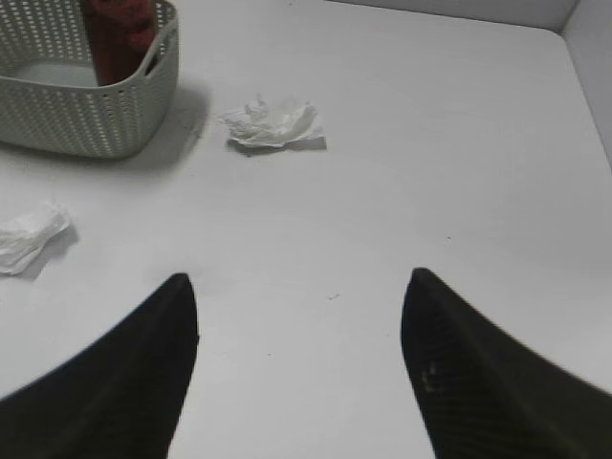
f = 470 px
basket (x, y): x=97, y=109
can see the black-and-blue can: no
